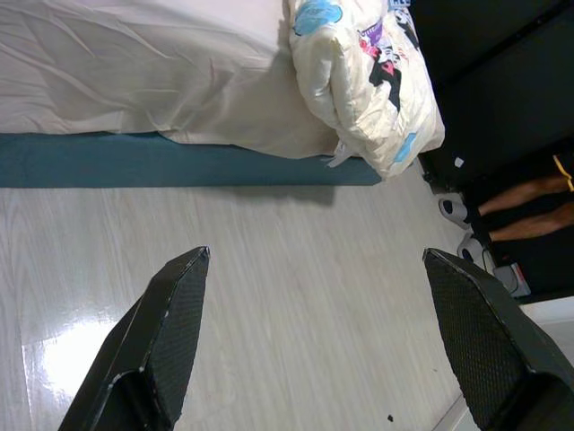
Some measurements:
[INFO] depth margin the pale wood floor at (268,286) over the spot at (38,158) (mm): 397
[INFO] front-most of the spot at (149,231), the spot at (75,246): spot at (75,246)
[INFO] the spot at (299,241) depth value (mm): 1138
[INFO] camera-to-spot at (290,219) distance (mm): 1142
